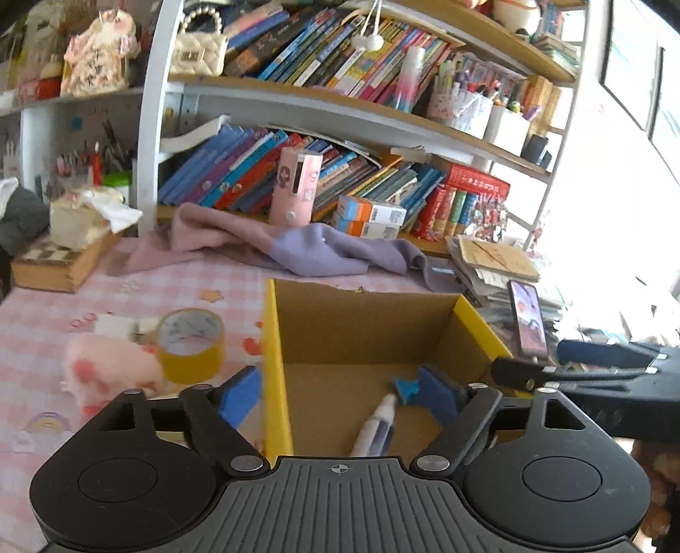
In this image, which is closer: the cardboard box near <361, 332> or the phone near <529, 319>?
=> The cardboard box is nearer.
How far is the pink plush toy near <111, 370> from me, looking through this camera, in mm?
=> I'd estimate 227 mm.
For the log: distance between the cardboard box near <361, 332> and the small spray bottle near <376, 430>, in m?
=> roughly 0.124 m
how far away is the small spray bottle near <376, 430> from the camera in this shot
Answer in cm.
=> Approximately 28.5 cm.
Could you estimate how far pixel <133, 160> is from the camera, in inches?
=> 20.7 in, roughly.
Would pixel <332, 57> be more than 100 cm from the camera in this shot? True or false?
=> false
